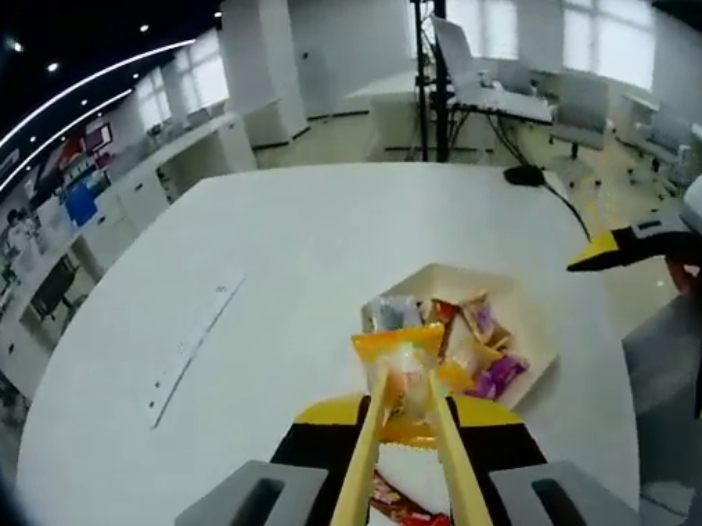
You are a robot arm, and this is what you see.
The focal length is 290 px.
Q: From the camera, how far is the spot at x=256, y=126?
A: 3.914 metres
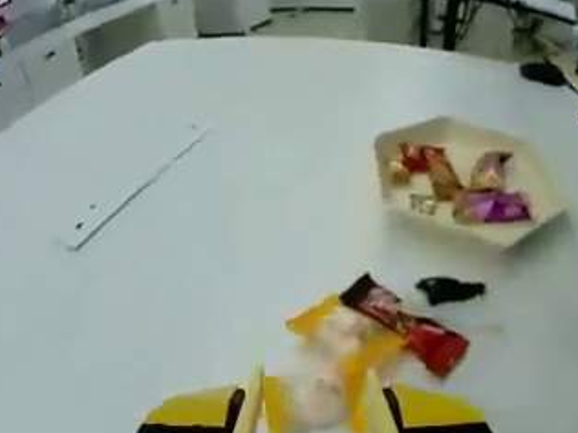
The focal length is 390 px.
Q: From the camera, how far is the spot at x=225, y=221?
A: 0.380 metres
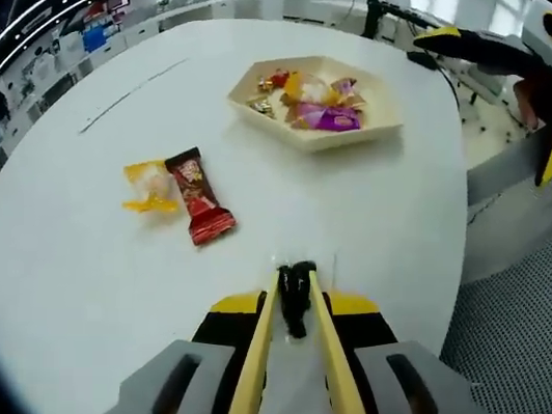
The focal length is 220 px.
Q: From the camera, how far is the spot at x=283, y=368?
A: 0.116 metres
